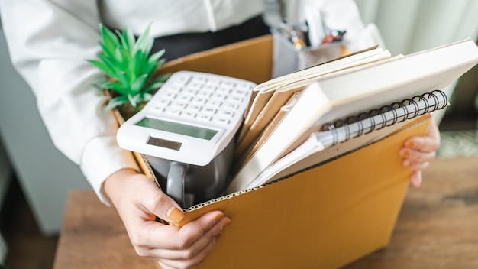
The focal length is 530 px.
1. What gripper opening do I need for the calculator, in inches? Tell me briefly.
In reality, the calculator is 3.8 inches wide.
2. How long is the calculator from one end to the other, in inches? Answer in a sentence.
The object referred to as the calculator is roughly 5.8 inches long.
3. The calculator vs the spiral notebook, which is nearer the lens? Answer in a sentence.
From the camera's viewpoint, the closer of the calculator and the spiral notebook is the spiral notebook.
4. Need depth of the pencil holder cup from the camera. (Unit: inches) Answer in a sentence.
The pencil holder cup appears at a camera distance of 25.3 inches.
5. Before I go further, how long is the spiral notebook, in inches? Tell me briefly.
Tip to tip, the spiral notebook measures about 7.3 inches.
